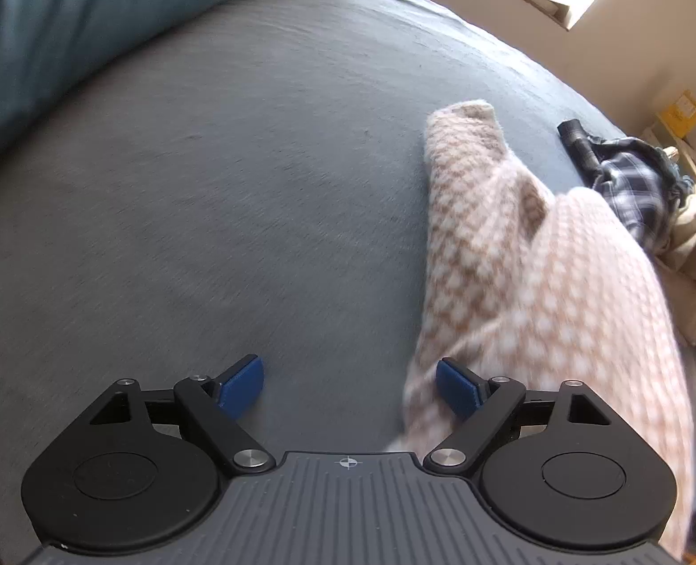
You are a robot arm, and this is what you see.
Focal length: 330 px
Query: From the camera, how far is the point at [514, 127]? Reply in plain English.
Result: It's about 0.324 m away.
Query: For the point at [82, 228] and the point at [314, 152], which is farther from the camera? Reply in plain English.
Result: Probably the point at [314, 152].
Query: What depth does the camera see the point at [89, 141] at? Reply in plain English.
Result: About 0.149 m.
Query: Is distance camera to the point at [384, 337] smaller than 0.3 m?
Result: Yes.
